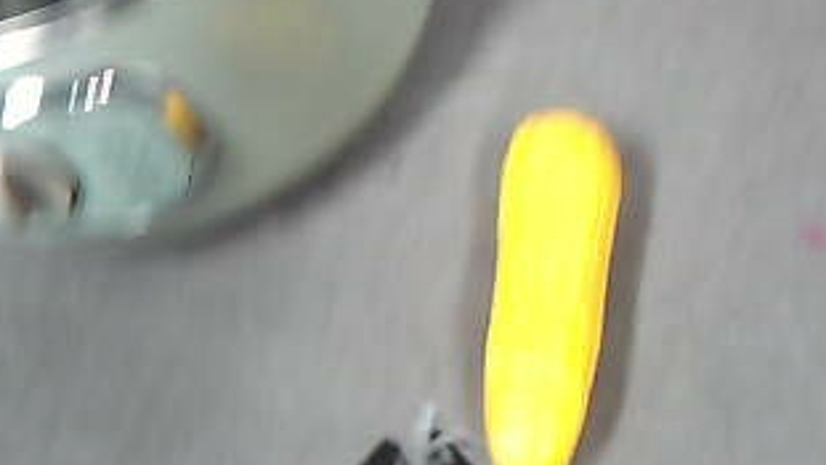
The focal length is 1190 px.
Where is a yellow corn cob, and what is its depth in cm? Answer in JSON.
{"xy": [561, 174], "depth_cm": 40.9}
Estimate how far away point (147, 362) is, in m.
0.45
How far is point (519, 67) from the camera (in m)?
0.47
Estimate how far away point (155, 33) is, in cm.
35.4
